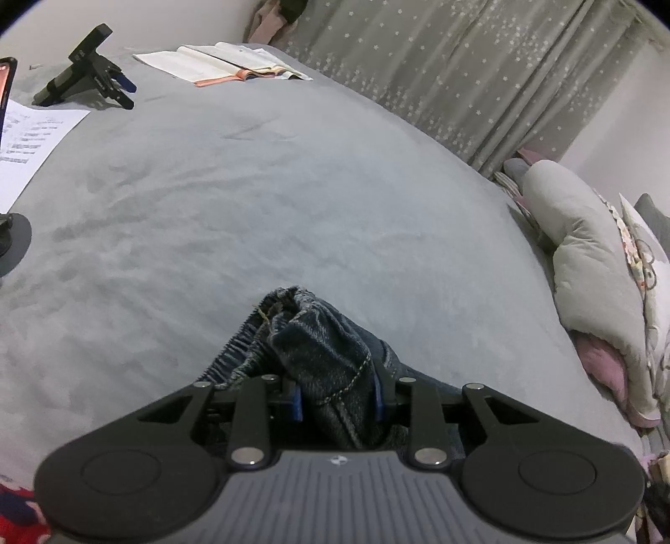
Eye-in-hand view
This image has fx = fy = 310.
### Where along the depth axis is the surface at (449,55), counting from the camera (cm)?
That's 161.0cm.

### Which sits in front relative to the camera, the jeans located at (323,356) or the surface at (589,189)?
The nearer one is the jeans located at (323,356).

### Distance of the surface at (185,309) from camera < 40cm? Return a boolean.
True

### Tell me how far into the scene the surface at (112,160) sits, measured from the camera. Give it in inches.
I'd estimate 11.1in.

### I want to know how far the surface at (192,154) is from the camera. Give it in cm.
35.9cm from the camera.

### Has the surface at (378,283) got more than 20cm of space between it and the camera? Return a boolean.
True

